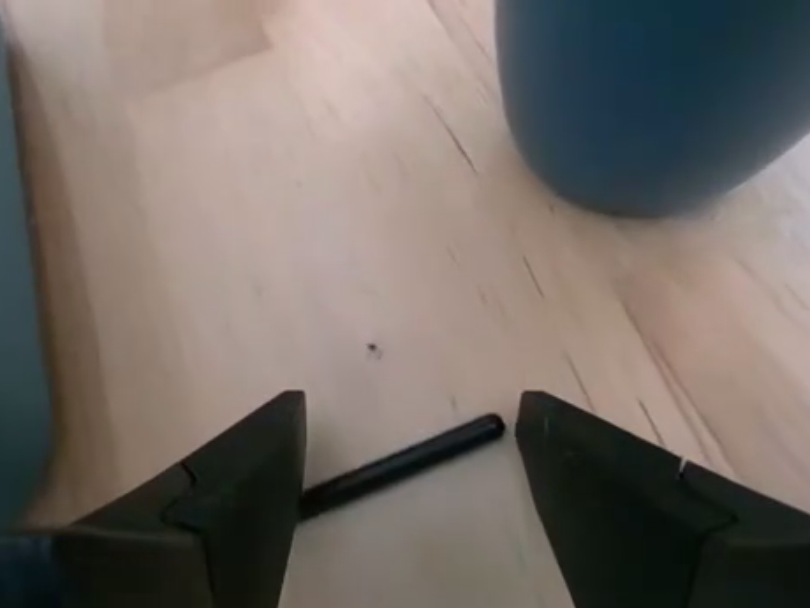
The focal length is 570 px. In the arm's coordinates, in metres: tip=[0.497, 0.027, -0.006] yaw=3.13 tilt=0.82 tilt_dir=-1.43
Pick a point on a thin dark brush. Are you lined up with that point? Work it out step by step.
Thin dark brush: pixel (405, 462)
Spot straight below the gripper: (418, 421)
Gap right in the picture ≈ -0.003 m
Gap up in the picture ≈ -0.008 m
Picture right, in the arm's axes = (cos(yaw), sin(yaw)) = (cos(3.13), sin(3.13)) = (-1.000, 0.012)
Picture up, in the arm's axes = (-sin(yaw), cos(yaw)) = (-0.012, -1.000)
Move = gap right × picture right + gap up × picture up = -0.003 × (-1.000, 0.012) + (-0.008) × (-0.012, -1.000) = (0.003, 0.008) m
Goal = tip + move = (0.497, 0.027) + (0.003, 0.008) = (0.500, 0.035) m
Length of the move = √(0.003² + 0.008²) = 0.009 m
Lined up (within 0.02 m)? 0.009 < 0.02, so yes
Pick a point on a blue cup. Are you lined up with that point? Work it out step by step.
Blue cup: pixel (661, 88)
Spot straight below the gripper: (418, 421)
Gap right in the picture ≈ 0.043 m
Gap up in the picture ≈ 0.040 m
Picture right, in the arm's axes = (cos(yaw), sin(yaw)) = (cos(3.13), sin(3.13)) = (-1.000, 0.012)
Picture up, in the arm's axes = (-sin(yaw), cos(yaw)) = (-0.012, -1.000)
Move = gap right × picture right + gap up × picture up = 0.043 × (-1.000, 0.012) + 0.040 × (-0.012, -1.000) = (-0.043, -0.039) m
Goal = tip + move = (0.497, 0.027) + (-0.043, -0.039) = (0.454, -0.012) m
Length of the move = √((-0.043)² + (-0.039)²) = 0.058 m
Lined up (within 0.02 m)? 0.058 ≥ 0.02, so no
